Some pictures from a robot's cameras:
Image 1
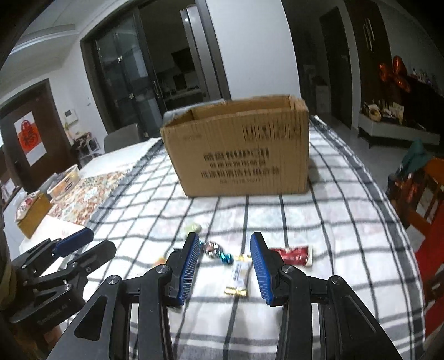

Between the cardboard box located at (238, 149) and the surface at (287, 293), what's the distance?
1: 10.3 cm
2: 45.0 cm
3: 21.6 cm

3

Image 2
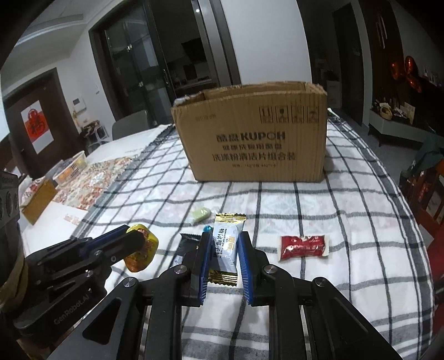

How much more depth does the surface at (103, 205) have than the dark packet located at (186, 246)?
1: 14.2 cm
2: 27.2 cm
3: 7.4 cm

1

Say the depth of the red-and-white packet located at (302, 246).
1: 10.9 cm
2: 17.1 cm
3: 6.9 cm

2

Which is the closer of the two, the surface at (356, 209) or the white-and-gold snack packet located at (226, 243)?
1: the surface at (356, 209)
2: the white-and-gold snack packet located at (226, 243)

2

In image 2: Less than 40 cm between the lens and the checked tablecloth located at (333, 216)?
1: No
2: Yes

2

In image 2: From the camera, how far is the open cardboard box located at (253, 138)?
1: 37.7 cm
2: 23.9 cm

2

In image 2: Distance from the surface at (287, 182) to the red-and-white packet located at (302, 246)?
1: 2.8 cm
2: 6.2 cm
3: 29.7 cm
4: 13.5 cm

4

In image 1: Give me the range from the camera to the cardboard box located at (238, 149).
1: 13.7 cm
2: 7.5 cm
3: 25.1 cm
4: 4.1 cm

3

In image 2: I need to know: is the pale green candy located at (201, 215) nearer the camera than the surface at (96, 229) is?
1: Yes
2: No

1

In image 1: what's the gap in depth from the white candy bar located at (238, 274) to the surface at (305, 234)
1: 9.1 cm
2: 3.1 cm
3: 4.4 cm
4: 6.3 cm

2

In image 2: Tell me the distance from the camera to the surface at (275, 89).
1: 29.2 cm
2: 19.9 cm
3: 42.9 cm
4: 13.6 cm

1

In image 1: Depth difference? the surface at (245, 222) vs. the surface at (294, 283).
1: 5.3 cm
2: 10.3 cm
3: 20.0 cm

3

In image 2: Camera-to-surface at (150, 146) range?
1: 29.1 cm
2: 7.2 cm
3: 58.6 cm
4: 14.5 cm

3

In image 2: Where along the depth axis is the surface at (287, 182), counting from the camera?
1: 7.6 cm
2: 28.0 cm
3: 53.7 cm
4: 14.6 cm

2

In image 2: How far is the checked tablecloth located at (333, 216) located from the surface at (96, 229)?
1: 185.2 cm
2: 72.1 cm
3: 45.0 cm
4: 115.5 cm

3

